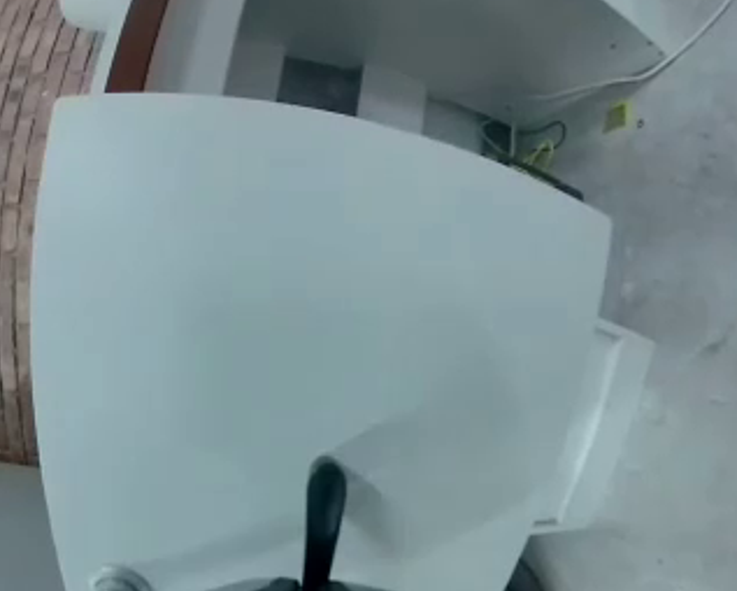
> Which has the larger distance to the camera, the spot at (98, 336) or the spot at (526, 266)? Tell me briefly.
It's the spot at (526, 266).
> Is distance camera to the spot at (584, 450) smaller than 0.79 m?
Yep
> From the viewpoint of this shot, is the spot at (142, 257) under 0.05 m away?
Nope
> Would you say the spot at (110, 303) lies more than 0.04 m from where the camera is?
Yep
